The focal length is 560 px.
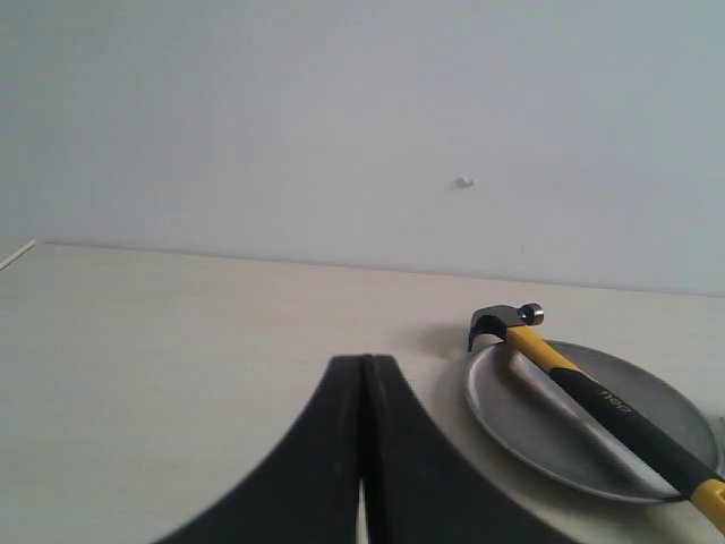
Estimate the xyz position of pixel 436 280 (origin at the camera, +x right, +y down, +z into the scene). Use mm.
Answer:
(97, 43, 705)

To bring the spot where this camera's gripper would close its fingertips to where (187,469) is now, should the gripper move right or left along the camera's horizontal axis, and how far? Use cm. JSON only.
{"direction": "left", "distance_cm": 12.0}

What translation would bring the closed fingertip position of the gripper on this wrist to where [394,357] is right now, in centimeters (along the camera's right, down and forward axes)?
(3.1, 7.4, 41.5)

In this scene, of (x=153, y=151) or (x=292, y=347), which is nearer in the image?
(x=292, y=347)

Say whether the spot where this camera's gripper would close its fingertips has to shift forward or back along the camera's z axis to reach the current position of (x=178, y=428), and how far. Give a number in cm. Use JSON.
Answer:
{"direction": "forward", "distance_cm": 30.1}

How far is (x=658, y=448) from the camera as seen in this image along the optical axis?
0.396 metres

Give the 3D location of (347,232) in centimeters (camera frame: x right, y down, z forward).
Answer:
(-1.6, -1.7, 69.6)

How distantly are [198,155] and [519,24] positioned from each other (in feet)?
1.252

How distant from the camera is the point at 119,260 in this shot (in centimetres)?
67.2

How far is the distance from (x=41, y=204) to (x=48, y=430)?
0.362m

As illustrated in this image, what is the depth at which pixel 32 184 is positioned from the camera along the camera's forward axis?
0.665 meters

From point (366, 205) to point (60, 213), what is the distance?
37.1 centimetres

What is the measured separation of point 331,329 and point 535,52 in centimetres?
36.6

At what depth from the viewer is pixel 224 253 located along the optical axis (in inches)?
27.86

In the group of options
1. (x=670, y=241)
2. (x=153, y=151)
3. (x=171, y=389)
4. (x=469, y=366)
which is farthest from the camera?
(x=670, y=241)

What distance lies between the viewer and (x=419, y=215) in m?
0.685

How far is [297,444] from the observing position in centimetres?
8.1

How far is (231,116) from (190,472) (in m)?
0.390

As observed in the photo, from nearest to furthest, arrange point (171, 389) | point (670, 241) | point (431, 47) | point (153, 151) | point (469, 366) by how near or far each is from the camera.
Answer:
point (171, 389)
point (469, 366)
point (431, 47)
point (153, 151)
point (670, 241)

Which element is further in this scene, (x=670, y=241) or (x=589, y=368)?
(x=670, y=241)

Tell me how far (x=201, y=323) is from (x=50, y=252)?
251 millimetres

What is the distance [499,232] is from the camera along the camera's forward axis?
697 millimetres

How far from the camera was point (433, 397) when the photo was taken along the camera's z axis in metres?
0.485

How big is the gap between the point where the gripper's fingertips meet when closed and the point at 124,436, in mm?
353

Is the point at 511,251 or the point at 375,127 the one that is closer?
the point at 375,127

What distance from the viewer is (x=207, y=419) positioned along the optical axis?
1.420 ft

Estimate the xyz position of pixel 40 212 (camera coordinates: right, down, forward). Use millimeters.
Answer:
(-387, -41, 682)
